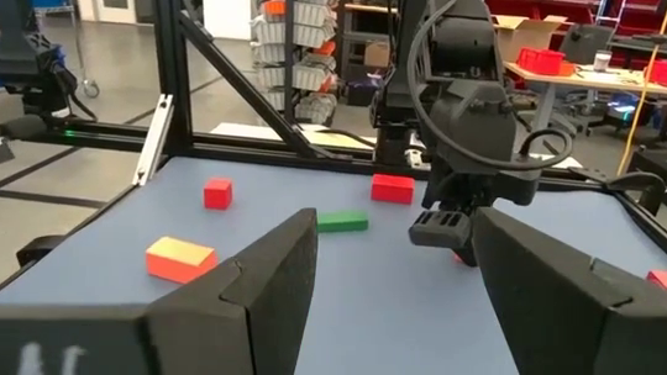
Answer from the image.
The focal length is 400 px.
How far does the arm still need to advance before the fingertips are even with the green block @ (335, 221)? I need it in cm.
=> 32.5 cm
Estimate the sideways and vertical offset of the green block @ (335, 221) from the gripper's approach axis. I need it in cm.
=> 3.7 cm to the left and 18.8 cm down
